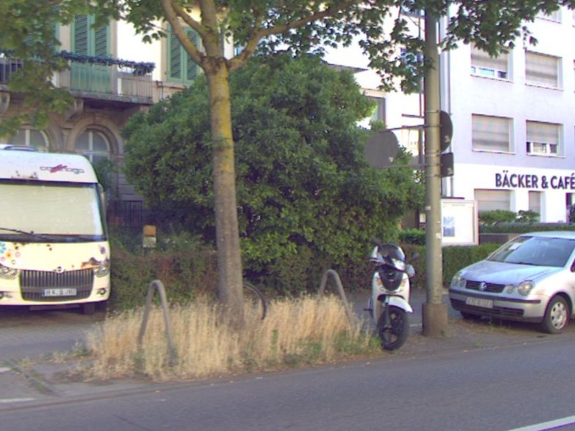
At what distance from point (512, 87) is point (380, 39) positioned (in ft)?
72.3

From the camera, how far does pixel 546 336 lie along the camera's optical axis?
10478mm

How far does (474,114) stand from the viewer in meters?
29.5

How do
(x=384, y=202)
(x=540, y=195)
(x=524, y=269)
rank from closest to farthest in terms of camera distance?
(x=524, y=269)
(x=384, y=202)
(x=540, y=195)

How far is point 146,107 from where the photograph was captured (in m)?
15.4

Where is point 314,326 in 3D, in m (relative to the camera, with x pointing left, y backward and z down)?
(-0.32, -9.21, 1.36)

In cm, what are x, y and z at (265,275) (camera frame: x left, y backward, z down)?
(45, -1382, 110)

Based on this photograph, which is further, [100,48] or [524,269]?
[100,48]

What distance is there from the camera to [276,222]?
45.5 feet

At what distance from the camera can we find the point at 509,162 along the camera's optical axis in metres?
30.5

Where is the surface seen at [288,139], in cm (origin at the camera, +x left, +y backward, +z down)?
(2, -1377, -139)

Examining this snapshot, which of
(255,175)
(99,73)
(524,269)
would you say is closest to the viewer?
(524,269)

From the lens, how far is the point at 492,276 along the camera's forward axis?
453 inches

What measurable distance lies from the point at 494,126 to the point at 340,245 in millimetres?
17825

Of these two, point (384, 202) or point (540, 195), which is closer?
point (384, 202)

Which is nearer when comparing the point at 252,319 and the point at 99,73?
the point at 252,319

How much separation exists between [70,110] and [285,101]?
6478 mm

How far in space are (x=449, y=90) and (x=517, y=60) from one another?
4610mm

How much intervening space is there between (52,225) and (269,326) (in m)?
4.73

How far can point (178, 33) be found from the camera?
8225 mm

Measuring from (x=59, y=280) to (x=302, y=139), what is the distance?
17.0 ft

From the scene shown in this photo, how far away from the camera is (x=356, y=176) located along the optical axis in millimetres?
13512

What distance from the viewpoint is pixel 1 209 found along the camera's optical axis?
1058cm
